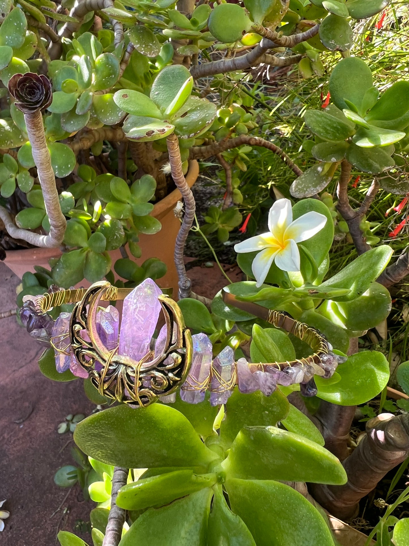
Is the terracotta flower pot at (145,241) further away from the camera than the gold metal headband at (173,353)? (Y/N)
Y.
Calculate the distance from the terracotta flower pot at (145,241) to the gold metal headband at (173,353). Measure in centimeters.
Estimated: 38.2 cm.
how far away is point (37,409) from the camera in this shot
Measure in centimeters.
Approximately 77.5 cm.
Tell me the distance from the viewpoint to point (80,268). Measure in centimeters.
Close to 52.4 cm.
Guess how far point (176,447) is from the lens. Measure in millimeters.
Somewhere near 352 mm.
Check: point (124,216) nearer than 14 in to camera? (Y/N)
N.
